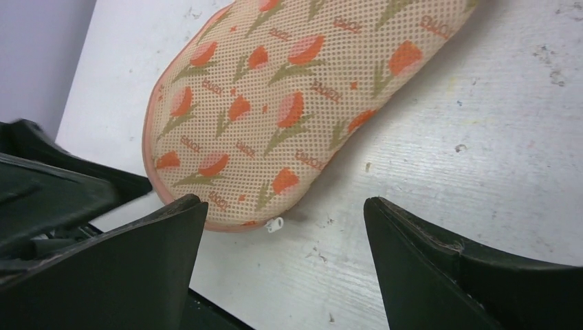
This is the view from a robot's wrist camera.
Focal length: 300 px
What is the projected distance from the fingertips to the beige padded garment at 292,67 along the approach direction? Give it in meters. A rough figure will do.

Close to 0.11 meters.

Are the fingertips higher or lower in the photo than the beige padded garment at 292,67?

In the photo, the fingertips appear lower than the beige padded garment at 292,67.

